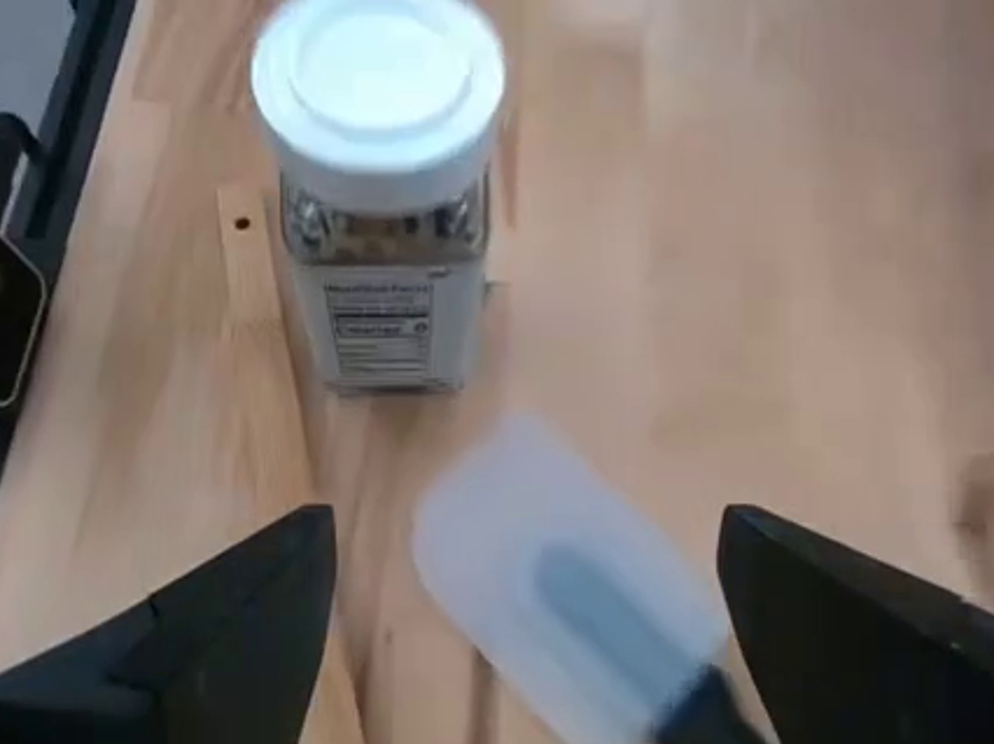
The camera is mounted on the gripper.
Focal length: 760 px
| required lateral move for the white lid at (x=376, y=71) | Left. |
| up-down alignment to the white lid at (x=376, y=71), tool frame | Up by 0.066 metres. |
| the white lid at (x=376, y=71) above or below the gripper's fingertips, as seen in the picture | Above. |
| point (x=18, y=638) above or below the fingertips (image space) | Below. |
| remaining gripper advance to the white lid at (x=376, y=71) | 0.045 metres. |
